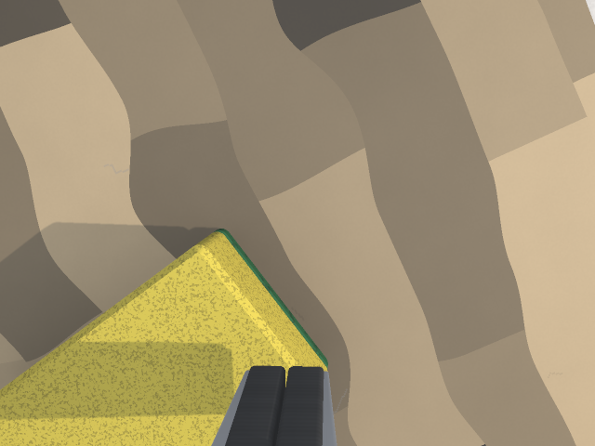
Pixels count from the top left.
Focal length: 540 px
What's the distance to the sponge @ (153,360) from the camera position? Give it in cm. Roughly 16.4 cm.
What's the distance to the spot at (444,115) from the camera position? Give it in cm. Roughly 17.8 cm.
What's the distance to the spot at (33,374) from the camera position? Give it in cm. Roughly 16.8 cm.
